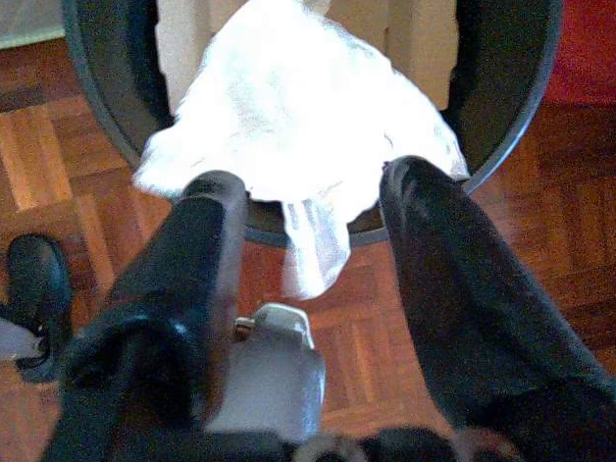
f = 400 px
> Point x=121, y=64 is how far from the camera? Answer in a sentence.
Seen from the camera, point x=121, y=64 lies at a depth of 26.6 cm.
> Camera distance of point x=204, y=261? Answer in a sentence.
Looking through the camera, point x=204, y=261 is about 6.3 cm away.
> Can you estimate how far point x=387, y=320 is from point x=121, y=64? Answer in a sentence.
From point x=121, y=64 to point x=387, y=320 it is 50.6 cm.
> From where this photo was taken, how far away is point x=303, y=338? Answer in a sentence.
Looking through the camera, point x=303, y=338 is about 26.3 cm away.
